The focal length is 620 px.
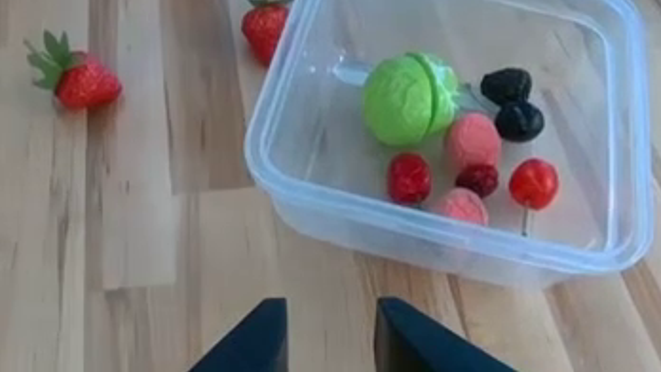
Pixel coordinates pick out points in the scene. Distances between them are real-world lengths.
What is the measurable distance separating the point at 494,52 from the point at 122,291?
25.9 cm

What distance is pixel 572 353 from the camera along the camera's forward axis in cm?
29.5

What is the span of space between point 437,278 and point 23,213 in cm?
20.9

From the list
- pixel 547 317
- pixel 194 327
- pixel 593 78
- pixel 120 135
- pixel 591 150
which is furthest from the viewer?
pixel 593 78

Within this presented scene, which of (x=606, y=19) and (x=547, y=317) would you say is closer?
(x=547, y=317)

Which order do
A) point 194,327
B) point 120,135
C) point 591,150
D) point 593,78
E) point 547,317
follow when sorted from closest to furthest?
point 194,327, point 547,317, point 120,135, point 591,150, point 593,78

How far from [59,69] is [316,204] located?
0.168 metres

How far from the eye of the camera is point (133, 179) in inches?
12.45

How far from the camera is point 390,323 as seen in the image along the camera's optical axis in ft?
0.312

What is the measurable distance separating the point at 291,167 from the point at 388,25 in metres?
0.112

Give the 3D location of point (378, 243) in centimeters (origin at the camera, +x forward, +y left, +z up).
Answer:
(30.2, -2.3, -2.8)

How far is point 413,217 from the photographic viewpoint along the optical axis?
0.856 ft

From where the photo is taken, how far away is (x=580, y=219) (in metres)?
0.337

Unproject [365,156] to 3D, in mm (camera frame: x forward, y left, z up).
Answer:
(342, -18, 16)

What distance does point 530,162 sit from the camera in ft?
1.093

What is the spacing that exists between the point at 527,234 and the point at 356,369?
0.117 m

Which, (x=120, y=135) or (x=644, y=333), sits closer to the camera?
(x=644, y=333)

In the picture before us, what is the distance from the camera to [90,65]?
0.324 metres

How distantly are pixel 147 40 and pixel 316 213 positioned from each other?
0.537 ft

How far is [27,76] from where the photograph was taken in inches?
13.54

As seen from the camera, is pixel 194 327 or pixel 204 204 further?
pixel 204 204

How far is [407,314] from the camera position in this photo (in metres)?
0.098

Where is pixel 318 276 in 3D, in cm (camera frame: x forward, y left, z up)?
(30.0, 0.7, -4.4)
